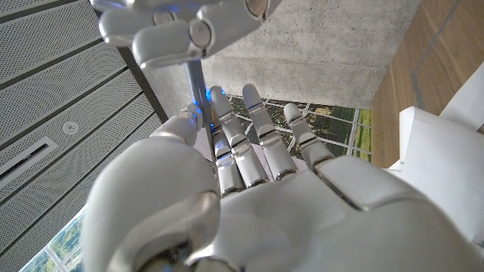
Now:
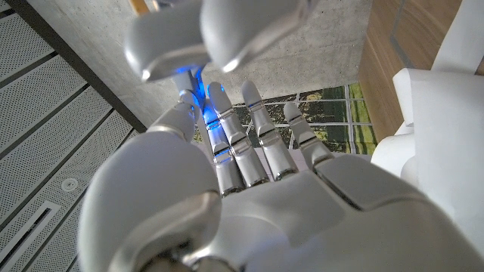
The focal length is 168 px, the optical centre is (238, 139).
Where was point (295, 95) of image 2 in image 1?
[305, 104]
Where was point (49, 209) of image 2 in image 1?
[47, 145]
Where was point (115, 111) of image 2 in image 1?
[128, 70]
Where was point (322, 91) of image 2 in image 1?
[332, 108]
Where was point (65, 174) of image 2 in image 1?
[67, 117]
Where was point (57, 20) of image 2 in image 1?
out of view
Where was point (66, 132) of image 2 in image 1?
[77, 77]
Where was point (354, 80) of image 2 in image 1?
[366, 106]
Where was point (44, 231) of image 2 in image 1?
[40, 163]
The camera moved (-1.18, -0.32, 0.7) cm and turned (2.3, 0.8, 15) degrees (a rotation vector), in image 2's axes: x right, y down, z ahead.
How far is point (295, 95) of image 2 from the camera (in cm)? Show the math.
Same point in image 1: (305, 104)
Lens distortion: small
Corrected for the turn = (305, 104) rotated by (-2.3, -0.8, -15) degrees = (291, 96)
Parallax in x = 291 − 295 = -4 px, too small to triangulate
Depth by eye ≈ 82.9 cm
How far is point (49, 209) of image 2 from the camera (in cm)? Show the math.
Same point in image 1: (47, 145)
Lens distortion: small, but non-square pixels can throw off triangulation
Depth by eye ≈ 94.4 cm
